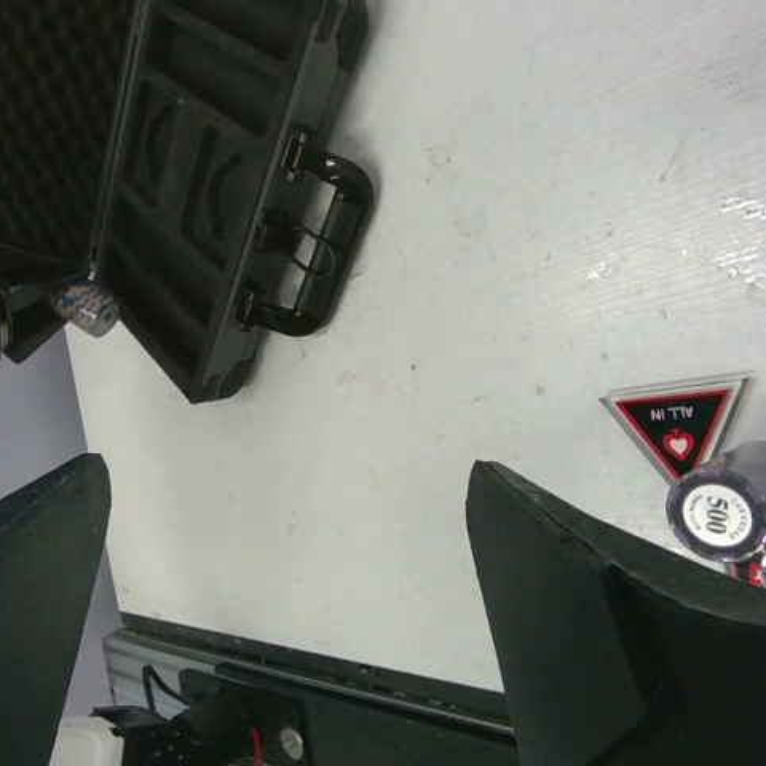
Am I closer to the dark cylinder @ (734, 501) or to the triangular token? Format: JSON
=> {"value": "dark cylinder"}
